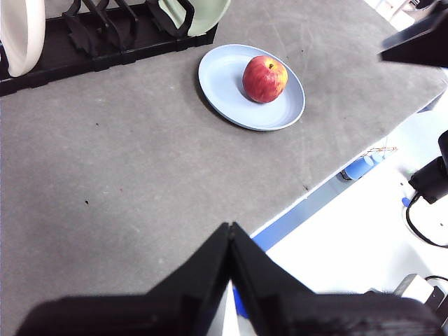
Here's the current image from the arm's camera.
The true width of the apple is 7.3 cm.
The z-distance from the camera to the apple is 51.9 cm.
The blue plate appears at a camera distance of 58.1 cm.
